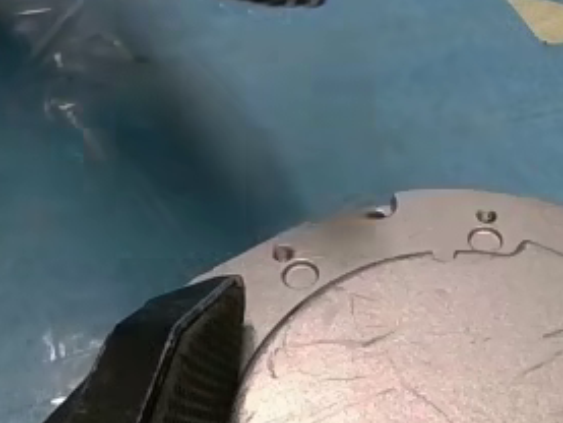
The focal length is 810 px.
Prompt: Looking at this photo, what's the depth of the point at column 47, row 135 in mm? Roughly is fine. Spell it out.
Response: One hundred ninety-one millimetres.

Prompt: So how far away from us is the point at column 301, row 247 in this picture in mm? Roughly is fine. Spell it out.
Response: One hundred twelve millimetres.

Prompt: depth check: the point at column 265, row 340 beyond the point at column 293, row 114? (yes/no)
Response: No.

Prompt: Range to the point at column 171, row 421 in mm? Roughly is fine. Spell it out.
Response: Seventy-four millimetres.

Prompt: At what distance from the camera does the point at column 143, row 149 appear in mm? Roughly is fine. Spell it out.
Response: One hundred eighty-nine millimetres.

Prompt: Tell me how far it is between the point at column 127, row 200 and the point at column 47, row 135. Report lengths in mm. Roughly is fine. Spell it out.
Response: Twenty-nine millimetres.

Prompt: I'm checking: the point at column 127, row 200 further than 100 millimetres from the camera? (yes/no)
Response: Yes.

